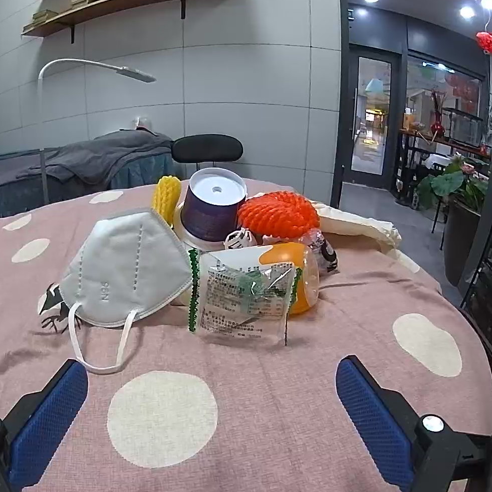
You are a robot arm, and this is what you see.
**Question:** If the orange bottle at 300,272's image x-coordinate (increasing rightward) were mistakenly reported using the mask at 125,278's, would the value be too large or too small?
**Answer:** too small

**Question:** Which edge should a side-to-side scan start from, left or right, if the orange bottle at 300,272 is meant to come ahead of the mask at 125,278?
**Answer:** right

